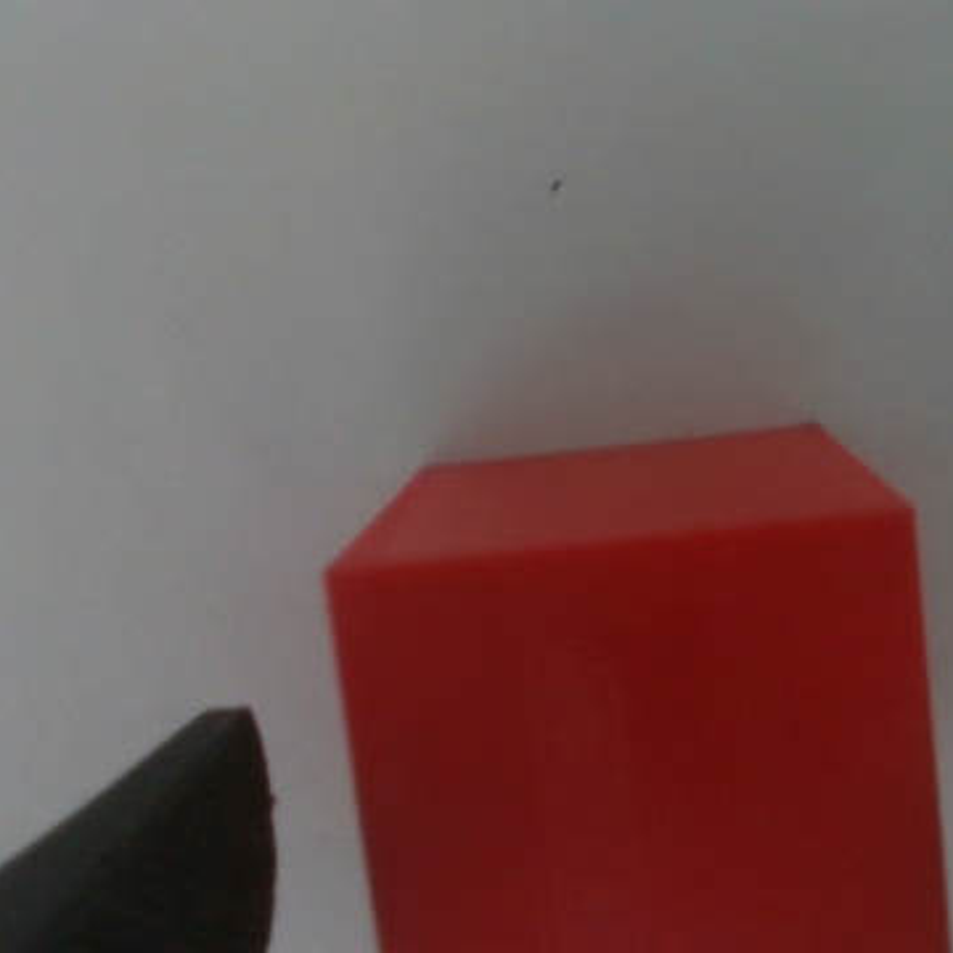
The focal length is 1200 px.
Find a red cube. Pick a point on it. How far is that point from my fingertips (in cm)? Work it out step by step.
Where the fingertips would meet: pixel (659, 770), depth ≈ 11.9 cm
Red cube: pixel (636, 700), depth ≈ 10.7 cm
Forward = object depth - fingertip depth = 10.7 - 11.9 = -1.2 cm
Right of the fingertips ≈ -0.2 cm
Down from the fingertips ≈ -0.9 cm
Straight-line distance = sqrt(forward^2 + right^2 + down^2) = sqrt((-1.2)^2 + (-0.2)^2 + (-0.9)^2) = 1.5 cm
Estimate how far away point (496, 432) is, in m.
0.157
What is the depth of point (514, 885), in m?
0.109
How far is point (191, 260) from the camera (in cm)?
15.4
